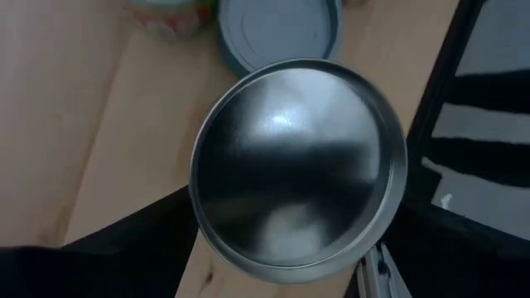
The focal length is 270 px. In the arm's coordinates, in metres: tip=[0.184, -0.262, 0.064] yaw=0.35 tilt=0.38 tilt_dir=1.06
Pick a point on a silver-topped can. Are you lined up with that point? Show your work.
Silver-topped can: pixel (298, 165)
Spot straight below the gripper: (291, 198)
Gap right in the picture ≈ -0.007 m (measured in the arm's xy plane; from this camera angle, the point appears right of the landing spot)
Gap up in the picture ≈ 0.018 m
Picture right, in the arm's axes = (cos(yaw), sin(yaw)) = (cos(0.35), sin(0.35)) = (0.939, 0.343)
Picture up, in the arm's axes = (-sin(yaw), cos(yaw)) = (-0.343, 0.939)
Move = gap right × picture right + gap up × picture up = -0.007 × (0.939, 0.343) + 0.018 × (-0.343, 0.939) = (-0.013, 0.015) m
New position = tip + move = (0.184, -0.262) + (-0.013, 0.015) = (0.171, -0.247) m
Distance to move = √((-0.013)² + 0.015²) = 0.01985 m
Lined up (within 0.02 m)? 0.01985 < 0.02, so yes
